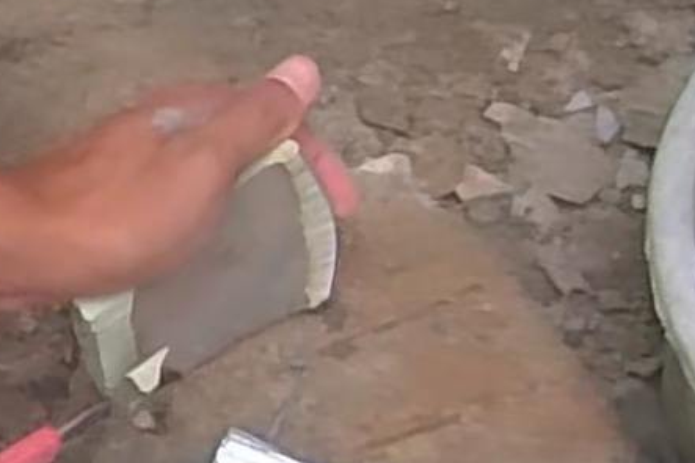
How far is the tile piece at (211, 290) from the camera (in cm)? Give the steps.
Opposite edges: (90, 374), (331, 203)
True span: about 11.4 cm
Apparent span = sqrt((331 - 90)^2 + (374 - 203)^2) = 296 px
Focal length: about 1170 px
Distance from the camera = focal length * true span / apparent span = 1170 * 11.4 / 296 = 45.1 cm
